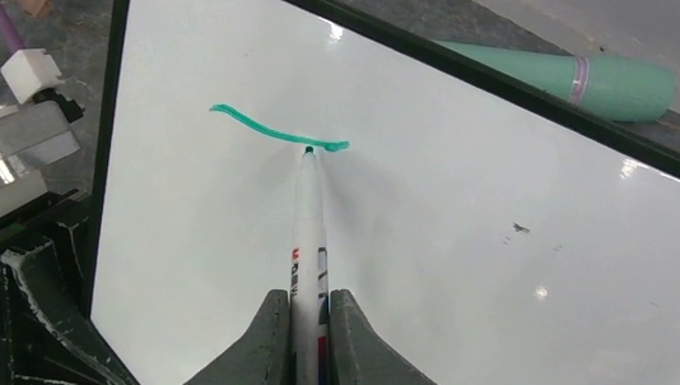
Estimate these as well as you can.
Of the two, point x=375, y=89 and point x=357, y=363, which one is farther back? point x=375, y=89
Of the two, point x=111, y=318 and point x=432, y=60, which one is farther back? point x=111, y=318
Tell me the distance from the viewpoint to point x=89, y=64. (Unit: cm) No need to be exact. Leave out the unit. 42
Find the distance between point x=512, y=31 and the camera. (Unit: cm) No need to be exact. Leave out the unit. 45
